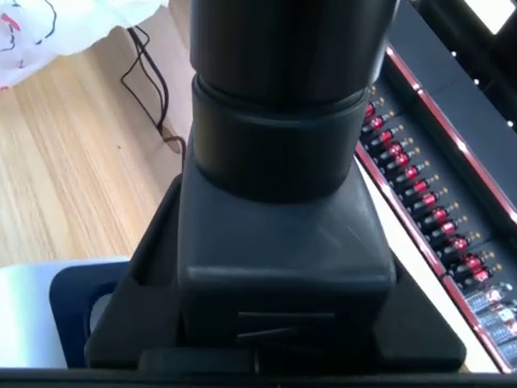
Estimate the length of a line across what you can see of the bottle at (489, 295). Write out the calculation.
Actual size: about 20.6 cm
Edge pixels: (468, 305), (512, 285)
Apparent size = sqrt((512 - 468)^2 + (305 - 285)^2) = 48 px
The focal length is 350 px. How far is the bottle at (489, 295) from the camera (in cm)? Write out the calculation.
Depth = focal length * actual size / apparent size = 350 * 20.6 / 48 = 150.2 cm
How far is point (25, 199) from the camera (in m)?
0.20
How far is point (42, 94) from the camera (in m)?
0.27
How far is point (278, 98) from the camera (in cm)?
6.0
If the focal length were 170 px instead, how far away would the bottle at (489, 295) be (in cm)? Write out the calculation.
Depth = focal length * actual size / apparent size = 170 * 20.6 / 48 = 73.0 cm
